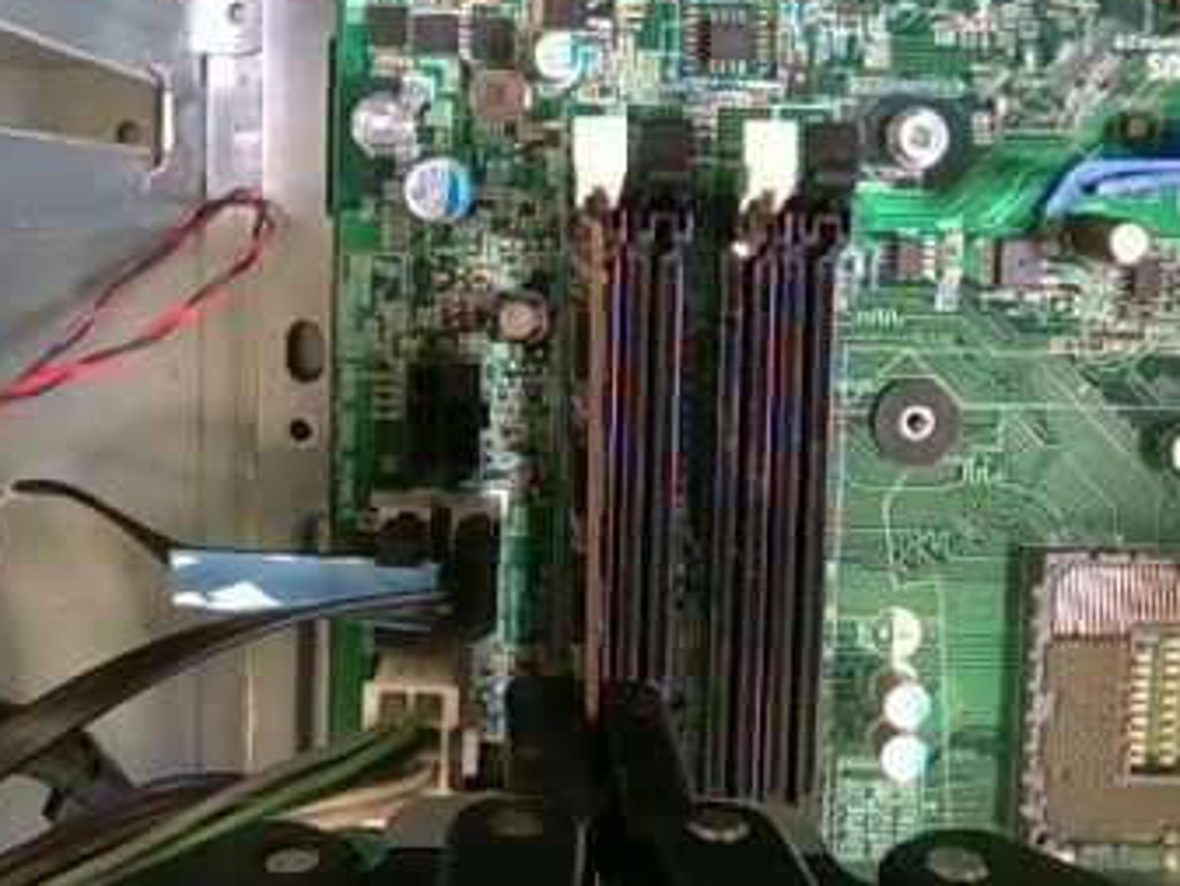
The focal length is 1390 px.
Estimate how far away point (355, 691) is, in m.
0.19
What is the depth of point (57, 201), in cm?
13.4
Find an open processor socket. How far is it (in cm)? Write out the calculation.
Position in the image: (1171, 688)
Opposite edges: (1178, 555), (1178, 845)
Size in pixels = 845 - 555 = 290 px
True size ≈ 4.1 cm
Depth = focal length · true size / size in pixels = 1390 · 4.1 / 290 = 19.7 cm
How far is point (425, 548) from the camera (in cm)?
18.1
